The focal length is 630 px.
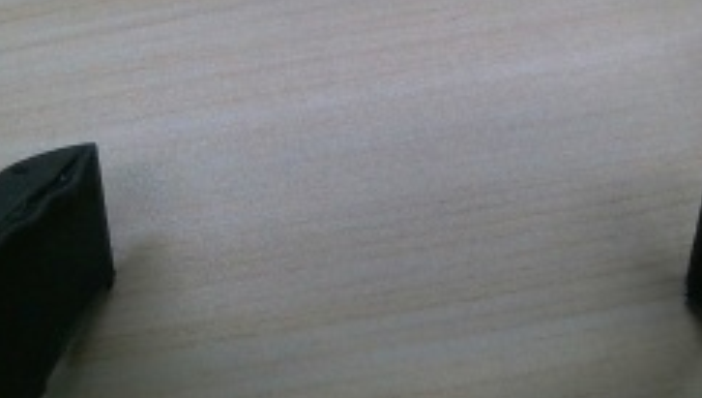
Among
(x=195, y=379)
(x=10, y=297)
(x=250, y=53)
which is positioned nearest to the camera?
(x=10, y=297)

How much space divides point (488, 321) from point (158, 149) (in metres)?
0.061

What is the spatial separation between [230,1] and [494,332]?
7.7 centimetres

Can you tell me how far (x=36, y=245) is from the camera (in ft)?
0.228

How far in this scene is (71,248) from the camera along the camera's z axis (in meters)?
0.076

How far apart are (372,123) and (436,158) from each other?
0.013 metres

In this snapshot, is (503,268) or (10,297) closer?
(10,297)

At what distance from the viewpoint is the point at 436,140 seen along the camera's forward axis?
0.356ft

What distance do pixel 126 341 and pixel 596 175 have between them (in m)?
0.080

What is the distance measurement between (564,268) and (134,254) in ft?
0.223

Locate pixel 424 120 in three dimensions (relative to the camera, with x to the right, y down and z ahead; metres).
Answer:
(0.013, -0.014, 0.110)

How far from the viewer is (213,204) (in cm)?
10.5

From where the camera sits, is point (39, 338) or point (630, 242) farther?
point (630, 242)

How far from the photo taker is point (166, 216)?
104 mm

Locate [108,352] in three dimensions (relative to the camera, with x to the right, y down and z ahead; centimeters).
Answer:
(-3.6, 2.3, 9.6)

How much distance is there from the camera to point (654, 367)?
95 mm

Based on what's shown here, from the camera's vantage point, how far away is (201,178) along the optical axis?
4.18 inches

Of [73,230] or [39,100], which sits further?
[39,100]

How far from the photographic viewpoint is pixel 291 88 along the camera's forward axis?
113 millimetres

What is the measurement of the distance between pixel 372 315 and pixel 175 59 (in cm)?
5.9

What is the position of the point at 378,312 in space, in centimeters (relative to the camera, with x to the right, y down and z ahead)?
(0.4, 1.7, 9.8)

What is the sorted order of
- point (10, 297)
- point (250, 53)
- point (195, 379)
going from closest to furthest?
point (10, 297) → point (195, 379) → point (250, 53)

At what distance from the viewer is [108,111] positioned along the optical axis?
0.111 meters
